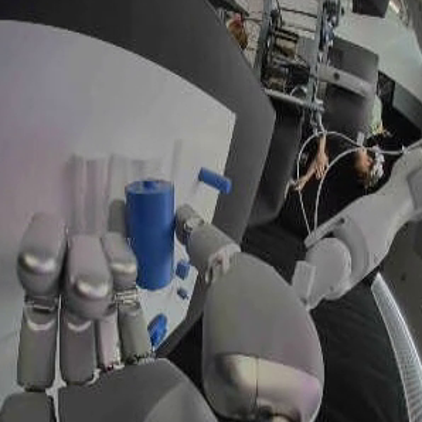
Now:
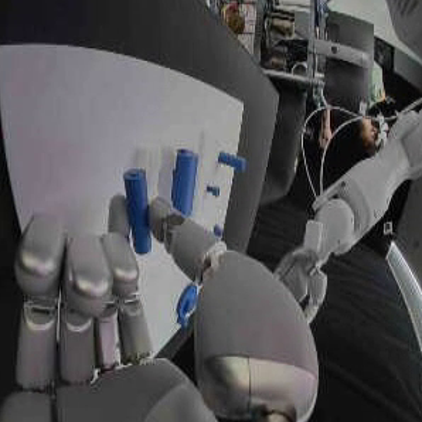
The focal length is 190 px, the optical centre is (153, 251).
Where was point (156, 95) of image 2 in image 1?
[110, 87]
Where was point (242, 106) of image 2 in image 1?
[235, 119]
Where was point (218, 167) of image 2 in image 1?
[198, 187]
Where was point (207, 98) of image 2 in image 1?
[188, 100]
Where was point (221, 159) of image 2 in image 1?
[202, 177]
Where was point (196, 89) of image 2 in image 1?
[172, 87]
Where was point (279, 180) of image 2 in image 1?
[269, 202]
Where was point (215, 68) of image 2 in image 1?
[203, 66]
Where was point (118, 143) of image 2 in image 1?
[46, 150]
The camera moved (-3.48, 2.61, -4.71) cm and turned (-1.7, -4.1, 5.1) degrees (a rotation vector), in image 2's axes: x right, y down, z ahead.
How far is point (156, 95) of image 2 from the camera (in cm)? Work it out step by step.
In image 1: (110, 87)
Lens distortion: too large to triangulate
Estimated depth ≈ 16.5 cm
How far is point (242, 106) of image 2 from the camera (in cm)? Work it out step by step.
In image 1: (235, 119)
Lens distortion: too large to triangulate
Estimated depth ≈ 31.8 cm
